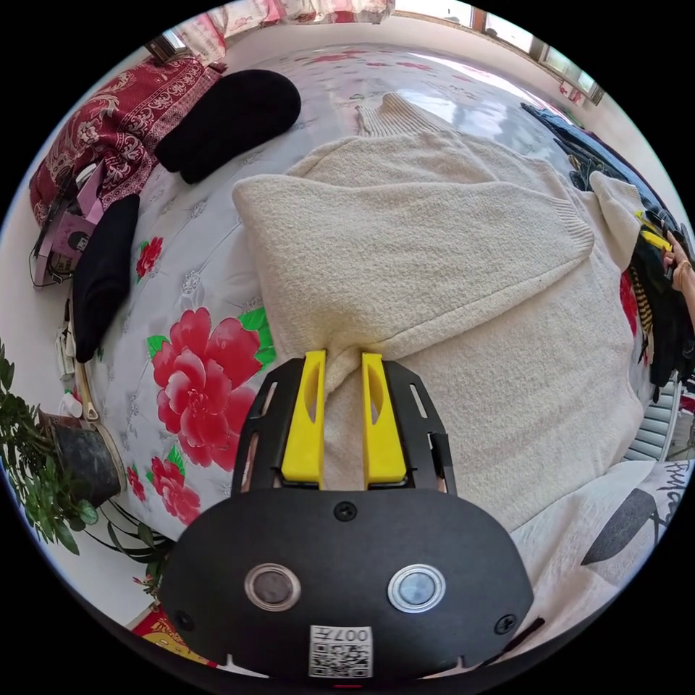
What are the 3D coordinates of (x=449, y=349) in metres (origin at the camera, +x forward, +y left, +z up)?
(0.175, -0.093, 0.003)

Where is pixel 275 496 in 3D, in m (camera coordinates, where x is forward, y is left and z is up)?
(0.048, 0.022, -0.042)

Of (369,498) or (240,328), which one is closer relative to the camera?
(369,498)

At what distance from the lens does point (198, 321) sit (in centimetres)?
20.3

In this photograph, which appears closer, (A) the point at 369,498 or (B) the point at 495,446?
(A) the point at 369,498

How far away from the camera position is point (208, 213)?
214mm

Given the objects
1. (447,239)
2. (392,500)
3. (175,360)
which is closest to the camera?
(392,500)

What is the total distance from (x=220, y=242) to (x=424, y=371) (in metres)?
0.28

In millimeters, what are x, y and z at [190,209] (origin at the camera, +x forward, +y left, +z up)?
(219, 259, 234)

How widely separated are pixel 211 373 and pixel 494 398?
305 millimetres

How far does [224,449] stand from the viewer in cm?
19.6

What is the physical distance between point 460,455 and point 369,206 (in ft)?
0.88

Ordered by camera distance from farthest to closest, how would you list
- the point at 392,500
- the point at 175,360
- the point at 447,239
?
the point at 175,360
the point at 447,239
the point at 392,500

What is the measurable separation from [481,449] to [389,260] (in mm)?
209

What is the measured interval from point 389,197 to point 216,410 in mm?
298

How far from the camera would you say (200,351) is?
20.1 centimetres

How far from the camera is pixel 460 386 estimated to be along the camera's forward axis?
0.17 metres

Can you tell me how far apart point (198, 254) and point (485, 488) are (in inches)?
18.04

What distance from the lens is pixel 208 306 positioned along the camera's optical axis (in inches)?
7.97

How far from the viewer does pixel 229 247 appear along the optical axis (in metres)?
0.20

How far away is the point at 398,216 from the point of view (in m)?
0.17

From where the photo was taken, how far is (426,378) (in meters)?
0.18

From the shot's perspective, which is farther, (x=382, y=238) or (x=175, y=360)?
(x=175, y=360)
